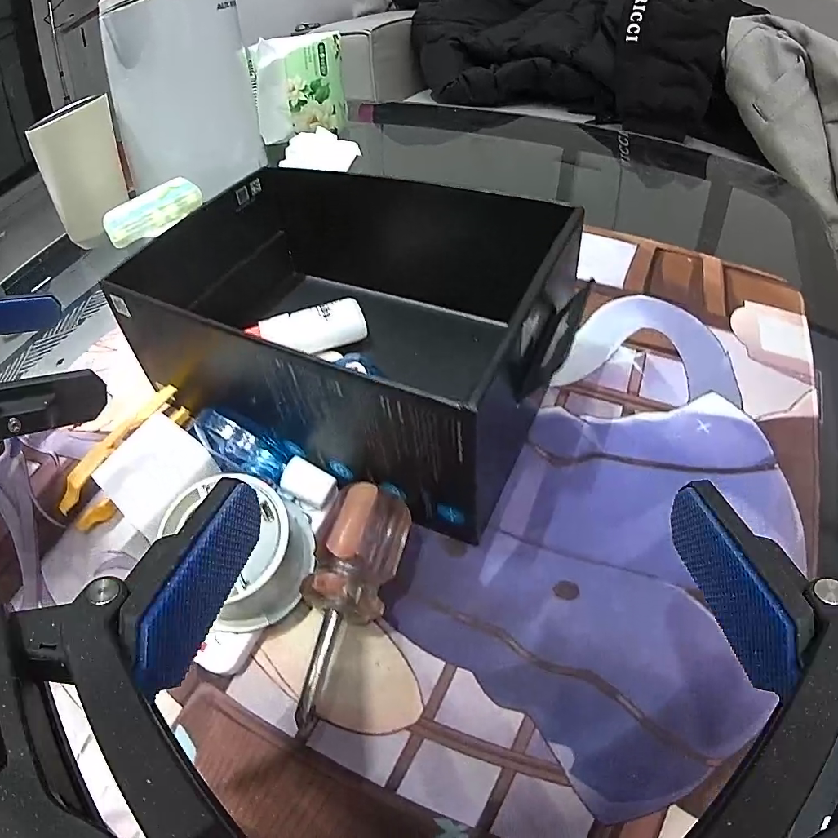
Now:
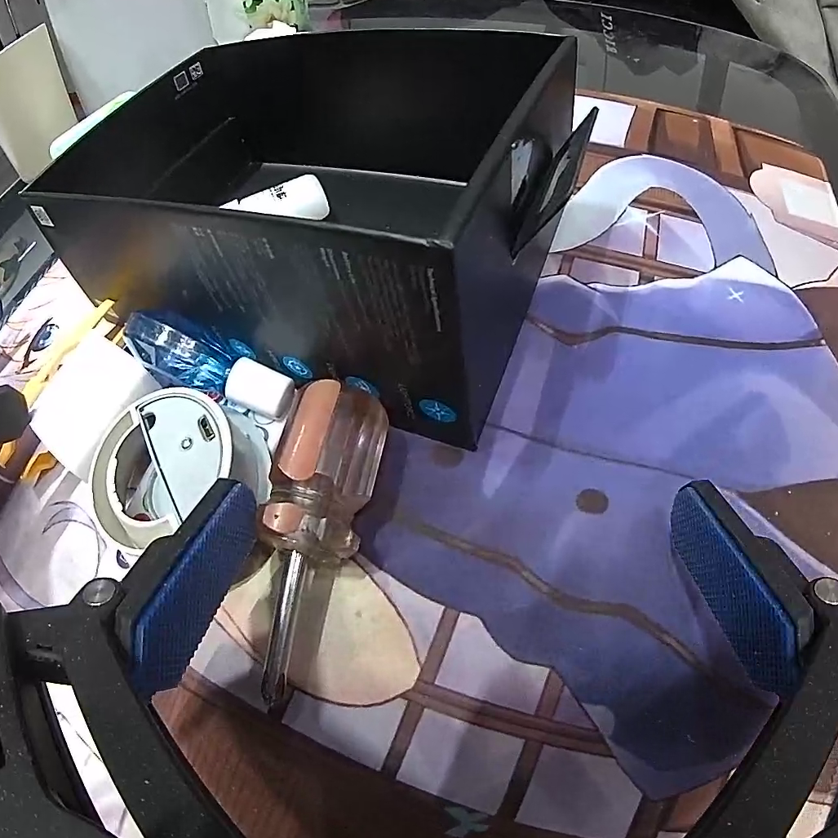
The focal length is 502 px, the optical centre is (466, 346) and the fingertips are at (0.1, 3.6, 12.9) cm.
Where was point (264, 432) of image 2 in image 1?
[308, 517]
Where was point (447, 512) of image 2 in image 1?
[452, 591]
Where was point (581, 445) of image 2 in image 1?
[562, 547]
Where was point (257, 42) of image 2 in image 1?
[312, 171]
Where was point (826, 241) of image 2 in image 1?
[793, 374]
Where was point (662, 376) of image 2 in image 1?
[633, 494]
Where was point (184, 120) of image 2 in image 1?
[242, 230]
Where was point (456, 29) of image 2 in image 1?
[486, 190]
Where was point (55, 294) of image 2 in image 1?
[110, 364]
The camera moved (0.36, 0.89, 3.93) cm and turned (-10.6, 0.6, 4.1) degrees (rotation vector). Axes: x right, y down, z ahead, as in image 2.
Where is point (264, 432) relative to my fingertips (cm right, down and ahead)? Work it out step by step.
In image 1: (308, 517)
Lens distortion: large, but it mostly cancels out here
Corrected for the turn = (308, 517) rotated by (10.6, -0.6, -4.1) degrees = (318, 429)
Parallax in x = 318 - 264 = 54 px
Pixels from centre = 318 - 466 = -148 px
Depth = (focal length × move right - pixels from centre × move ahead) / parallax = (502 × 0.36 - (-148) × 3.93) / 54 = (180.72 - (-581.64)) / 54 = 762.36 / 54 = 14.1 cm
Right of the camera ≈ -6.1 cm
Down from the camera ≈ 2.6 cm
From the fingertips = (right, down, depth) - fingertips = (-6.1, 2.6, 14.1) - (0.1, 3.6, 12.9) = (-6.2, -1.0, 1.2) cm
Between the fingers? no
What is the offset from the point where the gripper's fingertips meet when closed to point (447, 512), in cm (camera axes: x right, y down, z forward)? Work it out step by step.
In image 1: (452, 591)
Lens distortion: too large to triangulate
Depth by eye ≈ 12.7 cm
Right of the camera ≈ -0.5 cm
Down from the camera ≈ 4.4 cm
From the fingertips = (right, down, depth) - fingertips = (-0.5, 4.4, 12.7) - (0.1, 3.6, 12.9) = (-0.6, 0.8, -0.2) cm
Between the fingers? yes
